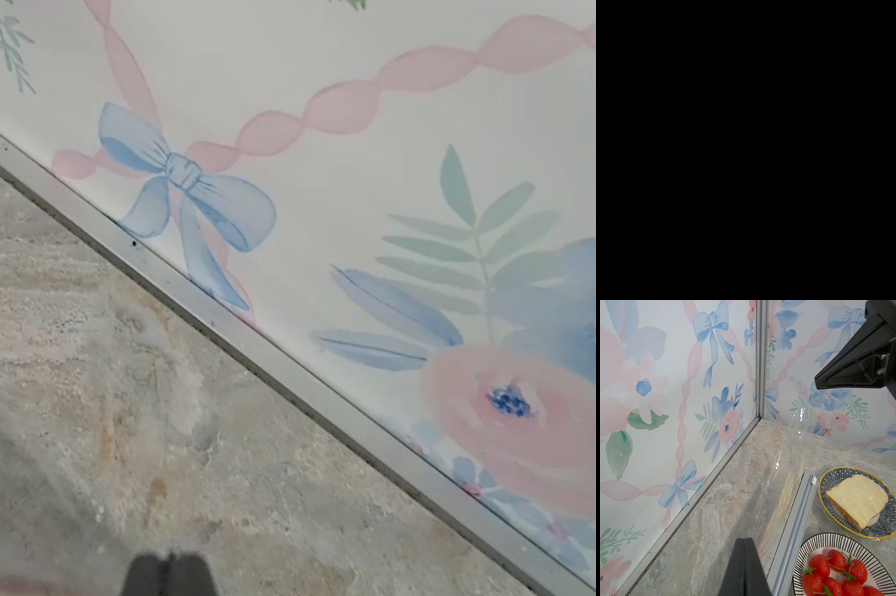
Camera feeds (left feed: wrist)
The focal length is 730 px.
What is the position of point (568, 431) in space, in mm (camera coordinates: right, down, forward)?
(163, 72, 503)

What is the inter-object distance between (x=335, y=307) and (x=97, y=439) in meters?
0.180

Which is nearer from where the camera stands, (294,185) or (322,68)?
(322,68)

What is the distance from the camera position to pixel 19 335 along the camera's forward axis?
1.565 ft

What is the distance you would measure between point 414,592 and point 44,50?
419mm

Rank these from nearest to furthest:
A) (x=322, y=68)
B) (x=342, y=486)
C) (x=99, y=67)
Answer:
(x=322, y=68) → (x=99, y=67) → (x=342, y=486)

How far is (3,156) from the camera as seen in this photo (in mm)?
541

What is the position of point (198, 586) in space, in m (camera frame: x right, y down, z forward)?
(-0.013, 0.031, 0.091)

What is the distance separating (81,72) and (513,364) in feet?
1.091

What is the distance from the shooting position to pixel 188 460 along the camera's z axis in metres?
0.491

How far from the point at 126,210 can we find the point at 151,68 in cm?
13.5

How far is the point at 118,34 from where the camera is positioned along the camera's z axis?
437 millimetres

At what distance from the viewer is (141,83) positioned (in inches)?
17.97

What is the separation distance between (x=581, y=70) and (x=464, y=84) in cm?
5.3

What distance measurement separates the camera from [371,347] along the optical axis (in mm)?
531

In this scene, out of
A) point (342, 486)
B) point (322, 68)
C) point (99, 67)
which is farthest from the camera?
point (342, 486)

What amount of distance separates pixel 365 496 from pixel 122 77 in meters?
0.313

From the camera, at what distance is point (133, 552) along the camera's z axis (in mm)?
454

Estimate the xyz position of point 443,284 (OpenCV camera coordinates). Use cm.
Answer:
(8.4, -1.1, 46.5)

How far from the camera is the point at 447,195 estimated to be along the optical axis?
41.9 centimetres

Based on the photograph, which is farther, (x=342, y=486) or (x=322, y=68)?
(x=342, y=486)

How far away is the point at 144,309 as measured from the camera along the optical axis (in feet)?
1.715

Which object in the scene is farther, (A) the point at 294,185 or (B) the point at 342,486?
(B) the point at 342,486
